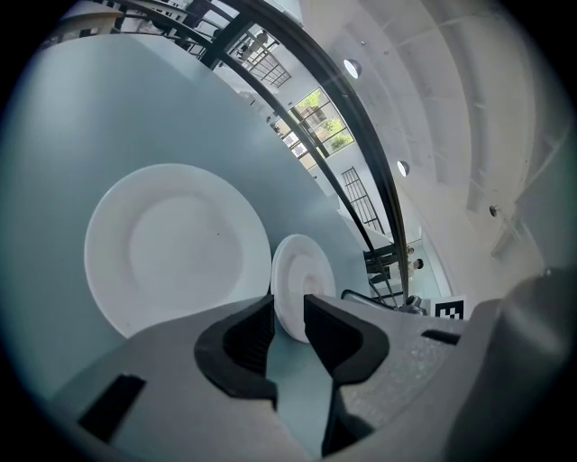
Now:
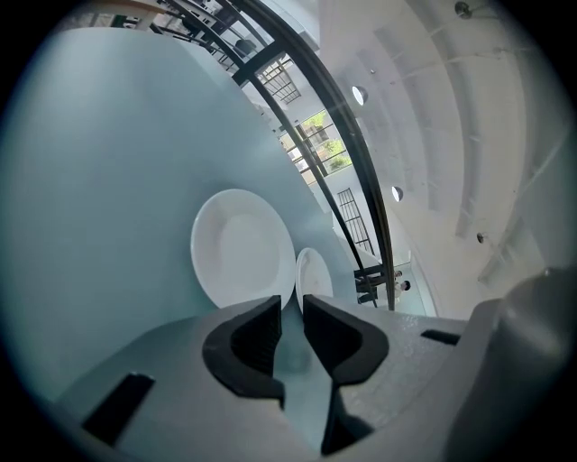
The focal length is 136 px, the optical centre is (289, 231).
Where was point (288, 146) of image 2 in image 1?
[284, 132]
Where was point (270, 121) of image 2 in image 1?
[261, 109]
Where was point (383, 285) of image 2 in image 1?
[396, 264]
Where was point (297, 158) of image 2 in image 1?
[293, 143]
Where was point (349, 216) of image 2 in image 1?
[355, 195]
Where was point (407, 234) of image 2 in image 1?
[416, 210]
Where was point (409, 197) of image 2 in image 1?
[416, 171]
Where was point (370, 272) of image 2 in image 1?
[380, 253]
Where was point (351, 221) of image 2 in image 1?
[357, 201]
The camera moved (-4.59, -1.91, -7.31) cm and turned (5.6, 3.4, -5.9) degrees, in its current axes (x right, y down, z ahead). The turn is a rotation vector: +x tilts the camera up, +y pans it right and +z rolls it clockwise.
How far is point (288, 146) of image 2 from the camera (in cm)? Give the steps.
In image 1: (284, 132)
Lens distortion: too large to triangulate
Depth by eye: about 695.4 cm
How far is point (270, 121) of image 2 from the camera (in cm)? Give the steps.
In image 1: (261, 109)
Lens distortion: too large to triangulate
Depth by eye: about 595.0 cm
